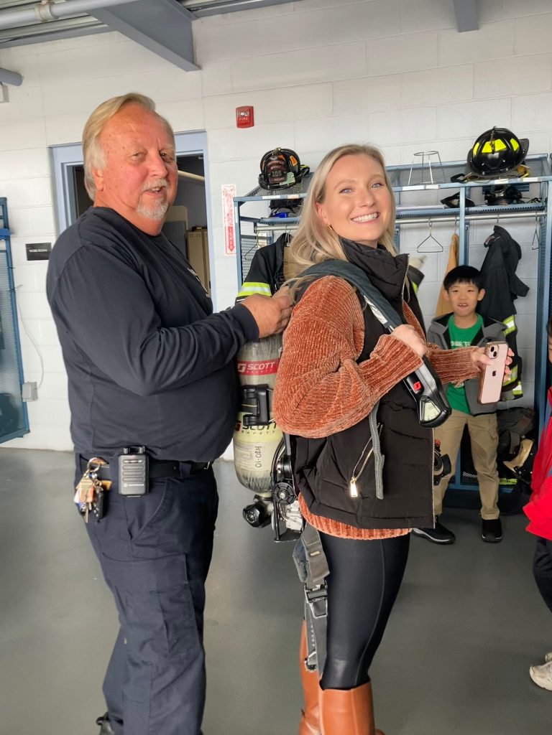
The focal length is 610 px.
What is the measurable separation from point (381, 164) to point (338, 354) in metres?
0.66

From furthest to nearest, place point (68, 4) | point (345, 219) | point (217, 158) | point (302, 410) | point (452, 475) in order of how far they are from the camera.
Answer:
point (217, 158)
point (452, 475)
point (68, 4)
point (345, 219)
point (302, 410)

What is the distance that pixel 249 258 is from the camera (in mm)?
4773

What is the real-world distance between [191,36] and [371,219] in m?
3.85

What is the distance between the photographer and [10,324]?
5.54 m

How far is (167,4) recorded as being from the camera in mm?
4203

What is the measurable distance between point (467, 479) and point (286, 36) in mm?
3488

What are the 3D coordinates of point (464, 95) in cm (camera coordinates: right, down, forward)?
(130, -187, 417)

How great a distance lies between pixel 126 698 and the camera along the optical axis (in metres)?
1.68

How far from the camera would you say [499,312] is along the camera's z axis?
12.5 feet

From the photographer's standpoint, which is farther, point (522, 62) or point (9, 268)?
point (9, 268)

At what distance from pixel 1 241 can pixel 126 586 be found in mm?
4617

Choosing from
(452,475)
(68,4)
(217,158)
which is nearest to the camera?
(68,4)

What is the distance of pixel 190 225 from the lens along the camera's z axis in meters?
8.66

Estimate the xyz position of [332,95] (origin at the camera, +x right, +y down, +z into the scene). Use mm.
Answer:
(416, -2004, 4461)

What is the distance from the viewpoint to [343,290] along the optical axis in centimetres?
141

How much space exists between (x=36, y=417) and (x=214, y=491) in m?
4.41

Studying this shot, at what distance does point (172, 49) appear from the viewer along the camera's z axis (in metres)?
4.29

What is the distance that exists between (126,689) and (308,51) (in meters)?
4.30

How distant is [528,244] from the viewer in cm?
418

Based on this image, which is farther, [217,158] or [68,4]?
[217,158]

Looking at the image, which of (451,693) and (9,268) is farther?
(9,268)

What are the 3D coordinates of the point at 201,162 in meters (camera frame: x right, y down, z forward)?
(-1.04, -2.86, 8.45)
